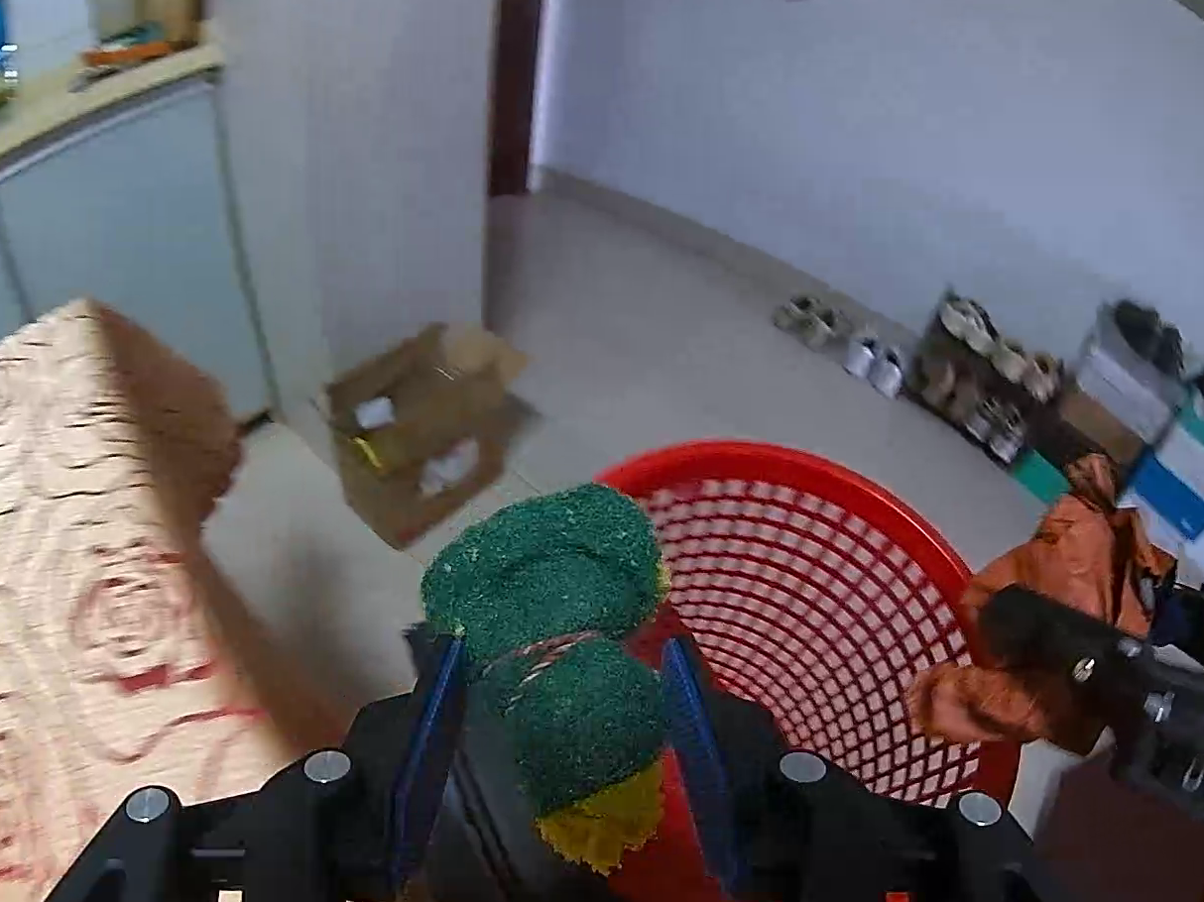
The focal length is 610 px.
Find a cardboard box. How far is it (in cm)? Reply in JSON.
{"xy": [409, 469], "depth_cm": 91.5}
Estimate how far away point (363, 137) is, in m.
0.663
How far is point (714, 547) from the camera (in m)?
0.292
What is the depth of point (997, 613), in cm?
13.5
